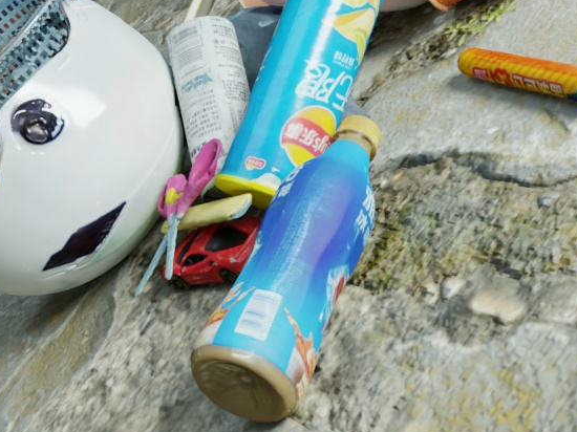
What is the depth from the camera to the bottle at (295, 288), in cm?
58.4
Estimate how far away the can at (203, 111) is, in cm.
76.7
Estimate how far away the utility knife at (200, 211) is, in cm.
69.4
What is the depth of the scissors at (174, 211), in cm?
69.0
